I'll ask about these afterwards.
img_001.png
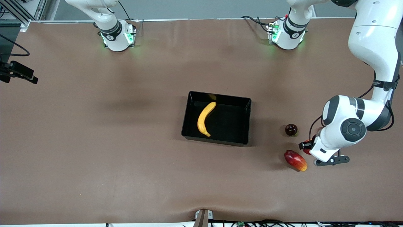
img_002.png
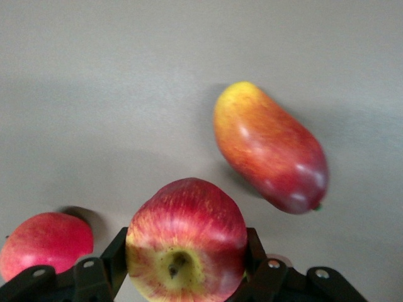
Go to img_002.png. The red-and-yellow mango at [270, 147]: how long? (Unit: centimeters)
11.5 cm
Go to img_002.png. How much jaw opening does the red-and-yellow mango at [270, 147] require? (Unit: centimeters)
6.0 cm
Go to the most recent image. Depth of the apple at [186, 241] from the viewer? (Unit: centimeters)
12.3 cm
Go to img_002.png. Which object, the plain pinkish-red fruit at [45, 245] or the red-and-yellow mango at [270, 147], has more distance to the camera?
the plain pinkish-red fruit
